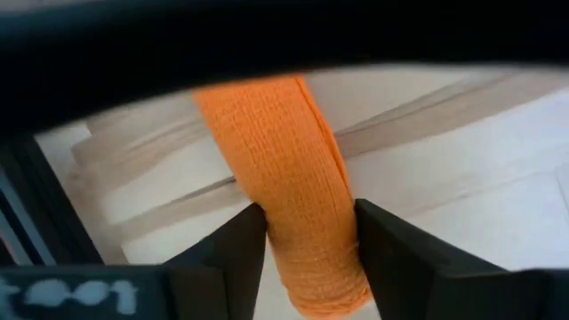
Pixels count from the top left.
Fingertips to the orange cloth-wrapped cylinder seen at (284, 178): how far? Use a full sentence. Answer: The straight-line distance between the gripper tips and the orange cloth-wrapped cylinder seen at (284, 178) is 0.023 metres.
